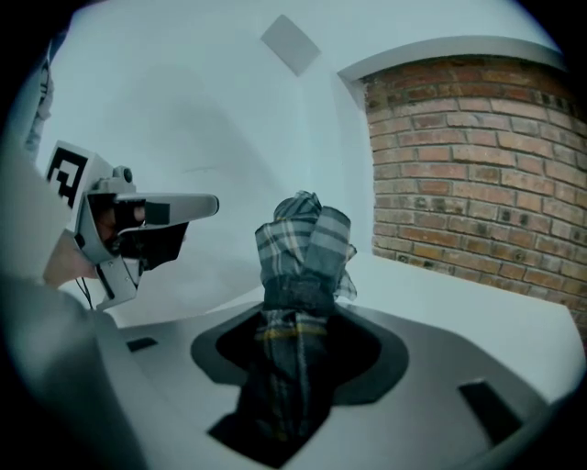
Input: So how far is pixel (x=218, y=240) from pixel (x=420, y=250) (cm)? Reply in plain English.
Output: It comes to 69.9 centimeters.
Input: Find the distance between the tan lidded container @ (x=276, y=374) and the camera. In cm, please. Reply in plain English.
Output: I don't see a tan lidded container.
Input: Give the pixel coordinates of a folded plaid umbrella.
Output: (x=303, y=248)
